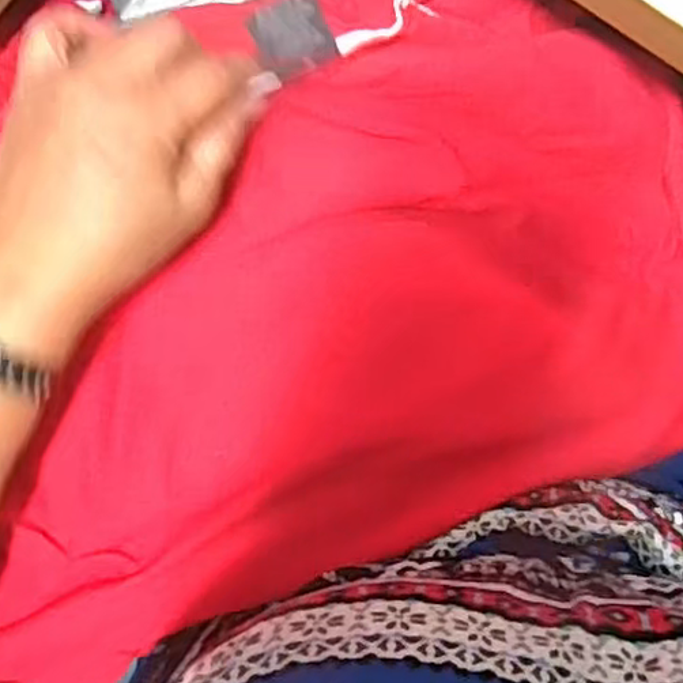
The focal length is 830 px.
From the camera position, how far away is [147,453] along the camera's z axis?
1.289 ft

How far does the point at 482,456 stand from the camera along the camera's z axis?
1.263ft

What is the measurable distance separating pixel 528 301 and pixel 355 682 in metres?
0.24

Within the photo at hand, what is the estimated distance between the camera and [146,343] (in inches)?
15.90

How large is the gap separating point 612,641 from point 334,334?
179 mm

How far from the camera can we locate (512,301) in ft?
1.40

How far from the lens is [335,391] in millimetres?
385

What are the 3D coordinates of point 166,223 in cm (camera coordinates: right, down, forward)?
(-6.5, -4.6, 32.0)

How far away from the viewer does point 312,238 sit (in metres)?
0.41

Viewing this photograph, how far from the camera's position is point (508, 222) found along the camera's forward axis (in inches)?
17.27

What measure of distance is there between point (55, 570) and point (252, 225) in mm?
172

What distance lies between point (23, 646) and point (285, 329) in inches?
6.66

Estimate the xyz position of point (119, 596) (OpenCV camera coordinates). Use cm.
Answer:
(-9.2, 10.4, 38.8)

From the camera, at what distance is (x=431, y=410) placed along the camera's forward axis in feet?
1.26

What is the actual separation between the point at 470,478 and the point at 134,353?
16.5 cm

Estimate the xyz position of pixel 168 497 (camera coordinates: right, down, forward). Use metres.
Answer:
(-0.073, 0.064, 0.388)

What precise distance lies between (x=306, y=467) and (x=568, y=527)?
114mm

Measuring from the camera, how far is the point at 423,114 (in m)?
0.41
